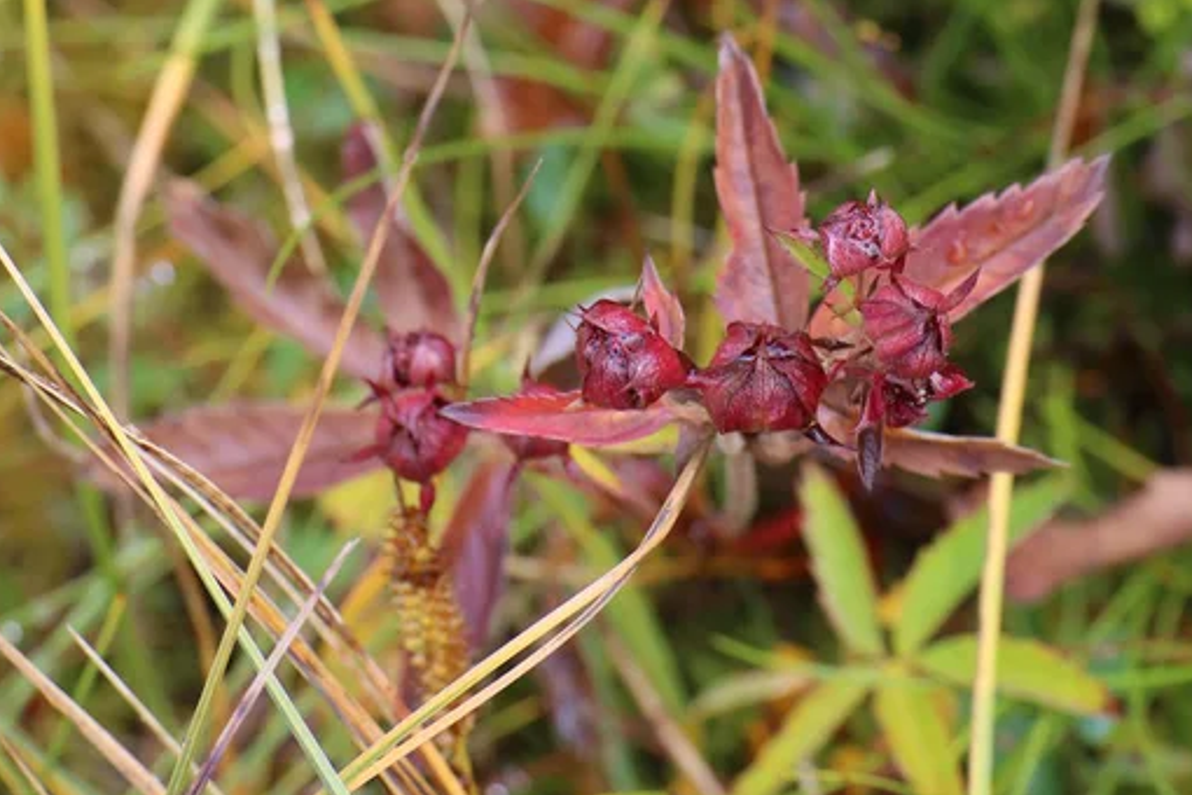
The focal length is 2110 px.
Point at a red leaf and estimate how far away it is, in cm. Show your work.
Pixel: (756, 204)
Edge pixels: (728, 36), (772, 323)
Span in the image = √((772 - 728)² + (323 - 36)²) = 290 px
Actual span ≈ 3.2 cm
Depth = focal length · actual span / span in the image = 2110 · 3.2 / 290 = 23.3 cm
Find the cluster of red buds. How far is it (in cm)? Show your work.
Pixel: (798, 358)
Edge pixels: (583, 382), (966, 298)
Span in the image = √((966 - 583)² + (382 - 298)²) = 392 px
Actual span ≈ 3.9 cm
Depth = focal length · actual span / span in the image = 2110 · 3.9 / 392 = 21.0 cm
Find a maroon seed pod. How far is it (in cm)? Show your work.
Pixel: (763, 379)
Edge pixels: (692, 384), (823, 372)
Span in the image = √((823 - 692)² + (384 - 372)²) = 132 px
Actual span ≈ 1.3 cm
Depth = focal length · actual span / span in the image = 2110 · 1.3 / 132 = 20.8 cm
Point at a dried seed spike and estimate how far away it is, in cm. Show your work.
Pixel: (426, 613)
Edge pixels: (405, 508), (454, 754)
Span in the image = √((454 - 405)² + (754 - 508)²) = 251 px
Actual span ≈ 2.8 cm
Depth = focal length · actual span / span in the image = 2110 · 2.8 / 251 = 23.5 cm
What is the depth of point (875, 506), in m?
0.321
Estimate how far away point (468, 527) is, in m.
0.257
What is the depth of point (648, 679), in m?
0.312
